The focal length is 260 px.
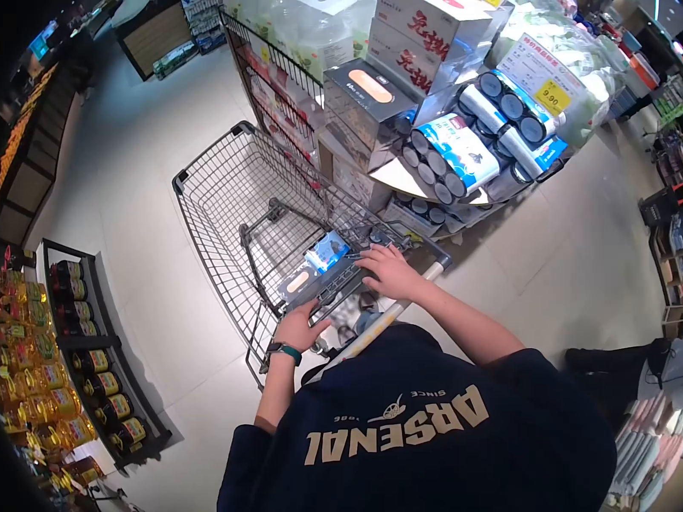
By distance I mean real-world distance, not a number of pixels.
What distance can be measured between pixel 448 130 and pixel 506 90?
0.468ft

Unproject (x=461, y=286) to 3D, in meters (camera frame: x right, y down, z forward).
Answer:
(0.729, 0.187, 1.473)

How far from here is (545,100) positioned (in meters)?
0.29

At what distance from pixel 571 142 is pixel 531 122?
7.20 inches

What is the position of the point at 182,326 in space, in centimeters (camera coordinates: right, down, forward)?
(-109.8, 47.4, 151.3)

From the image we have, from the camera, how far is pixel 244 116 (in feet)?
5.26

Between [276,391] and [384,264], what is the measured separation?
32.7cm

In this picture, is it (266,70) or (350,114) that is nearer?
(350,114)

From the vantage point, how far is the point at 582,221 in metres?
1.45

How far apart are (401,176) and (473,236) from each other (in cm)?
118.0

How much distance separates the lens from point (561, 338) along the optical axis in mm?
1264

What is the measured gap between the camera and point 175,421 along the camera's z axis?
115.8cm

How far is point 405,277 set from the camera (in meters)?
0.50

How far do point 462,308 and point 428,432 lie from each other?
254 millimetres

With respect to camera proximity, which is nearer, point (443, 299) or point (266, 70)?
point (443, 299)

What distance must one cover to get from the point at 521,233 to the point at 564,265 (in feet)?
1.40

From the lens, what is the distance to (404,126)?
0.48 metres

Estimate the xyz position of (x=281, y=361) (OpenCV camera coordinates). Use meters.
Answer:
(-0.116, 0.195, 0.456)

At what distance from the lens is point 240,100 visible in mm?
1576

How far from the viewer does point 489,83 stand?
0.34 metres

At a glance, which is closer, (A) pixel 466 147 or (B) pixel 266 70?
(A) pixel 466 147
